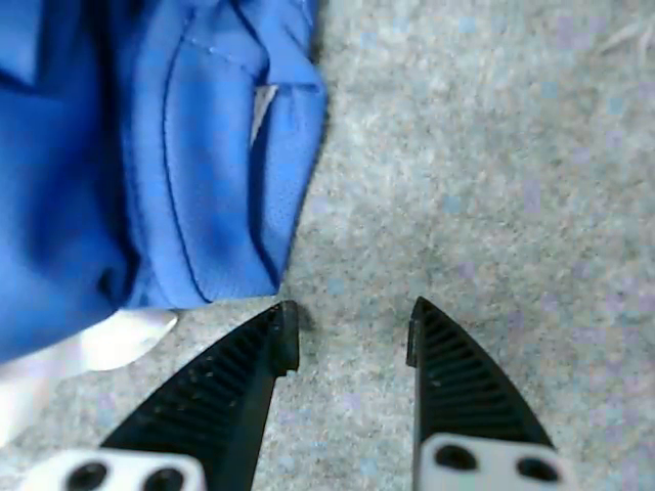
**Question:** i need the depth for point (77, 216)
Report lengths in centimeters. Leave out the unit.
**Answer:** 8.4

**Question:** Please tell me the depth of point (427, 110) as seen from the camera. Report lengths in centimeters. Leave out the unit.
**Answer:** 11.2

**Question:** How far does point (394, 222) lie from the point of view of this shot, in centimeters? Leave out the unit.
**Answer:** 11.8

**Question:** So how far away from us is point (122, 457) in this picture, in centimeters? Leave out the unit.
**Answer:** 7.4

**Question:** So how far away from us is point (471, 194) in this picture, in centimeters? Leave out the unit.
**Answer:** 11.6

